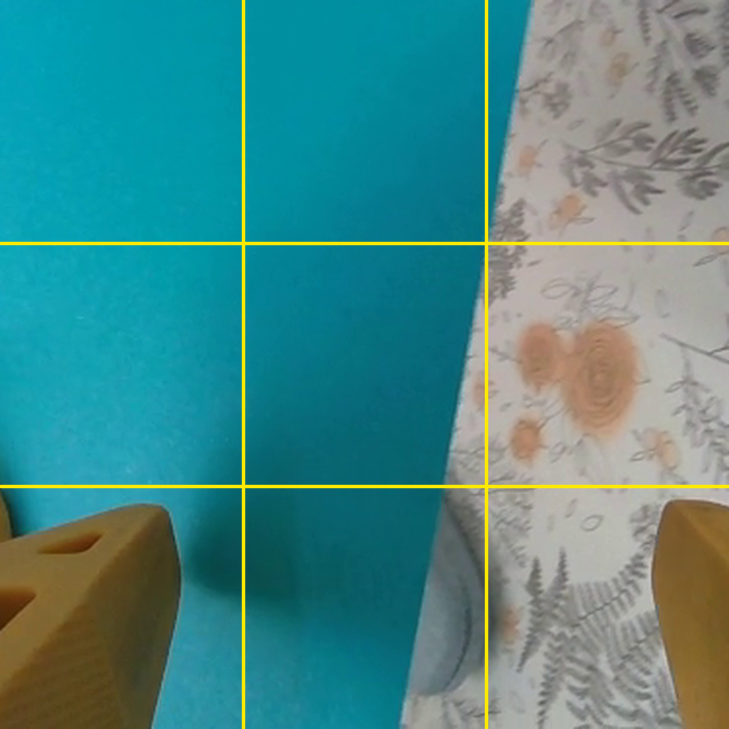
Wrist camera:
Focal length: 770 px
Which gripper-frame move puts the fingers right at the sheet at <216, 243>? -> left by 2.4 cm, up by 3.2 cm, forward by 1.6 cm
